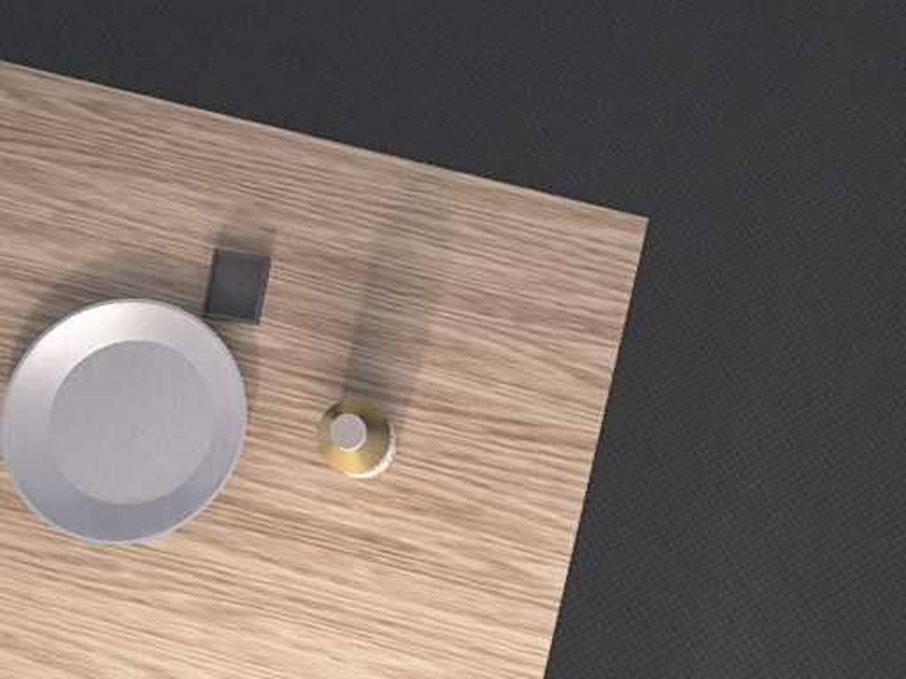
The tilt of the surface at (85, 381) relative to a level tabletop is 0°.
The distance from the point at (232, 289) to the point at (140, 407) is 15.0 cm.
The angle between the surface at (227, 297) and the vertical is 90°.
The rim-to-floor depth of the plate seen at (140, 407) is 2.3 cm.
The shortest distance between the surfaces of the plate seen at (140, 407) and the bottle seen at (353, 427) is 8.0 cm.
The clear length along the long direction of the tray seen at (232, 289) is 6.4 cm.
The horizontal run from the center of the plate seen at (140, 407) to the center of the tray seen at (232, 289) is 17.0 cm.
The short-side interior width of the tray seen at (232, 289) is 5.1 cm.
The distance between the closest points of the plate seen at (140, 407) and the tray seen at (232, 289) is 1.1 cm.
